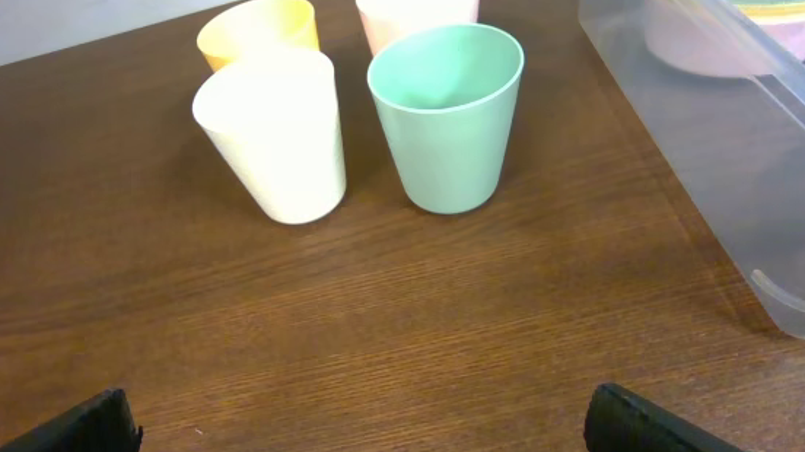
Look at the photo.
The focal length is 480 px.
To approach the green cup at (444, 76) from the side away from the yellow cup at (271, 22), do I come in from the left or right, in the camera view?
Right.
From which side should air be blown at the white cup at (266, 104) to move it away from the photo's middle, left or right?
Right.
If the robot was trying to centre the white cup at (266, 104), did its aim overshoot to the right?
Yes.
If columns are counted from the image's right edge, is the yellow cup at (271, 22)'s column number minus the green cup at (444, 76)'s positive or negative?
Positive.
